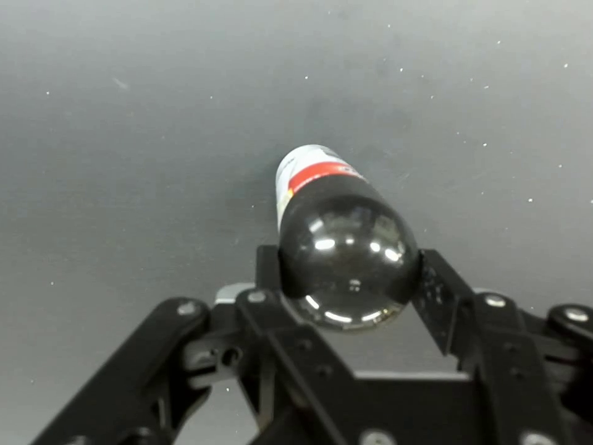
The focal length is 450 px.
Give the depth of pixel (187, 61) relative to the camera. 30.9 centimetres.
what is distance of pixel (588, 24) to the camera 31.8 centimetres.
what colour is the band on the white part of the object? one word Red
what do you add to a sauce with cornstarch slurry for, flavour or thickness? Thickness
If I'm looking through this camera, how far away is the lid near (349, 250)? 15.2 centimetres.
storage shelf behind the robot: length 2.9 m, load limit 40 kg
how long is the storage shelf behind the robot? 2.9 m
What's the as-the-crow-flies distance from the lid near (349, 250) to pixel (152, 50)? 23.1 centimetres.
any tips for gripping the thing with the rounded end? Close the fingers evenly on both sides, since the curved end could slip out.
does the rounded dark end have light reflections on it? Yes, several bright ones
